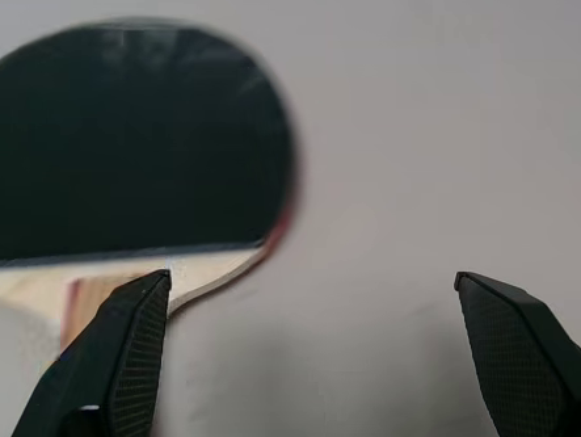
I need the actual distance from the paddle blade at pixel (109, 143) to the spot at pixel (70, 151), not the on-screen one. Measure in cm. Straight line: 1.7 cm.
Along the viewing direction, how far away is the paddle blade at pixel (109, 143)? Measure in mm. 232 mm.
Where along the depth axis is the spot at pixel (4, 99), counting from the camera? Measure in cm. Close to 24.8 cm.
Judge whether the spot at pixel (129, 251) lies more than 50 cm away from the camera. No
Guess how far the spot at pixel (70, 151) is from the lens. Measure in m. Close to 0.231 m.
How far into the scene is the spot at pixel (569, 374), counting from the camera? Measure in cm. Looks like 8.4 cm.
